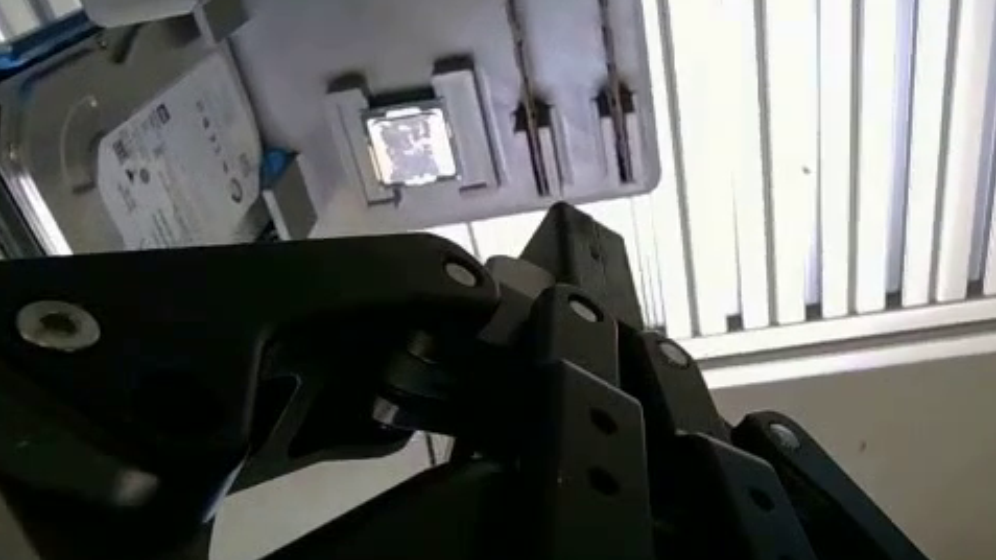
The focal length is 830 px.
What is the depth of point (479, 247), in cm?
39.8
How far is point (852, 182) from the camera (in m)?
0.382
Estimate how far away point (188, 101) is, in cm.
30.4
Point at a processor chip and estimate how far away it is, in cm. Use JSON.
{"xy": [408, 132], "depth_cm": 35.1}
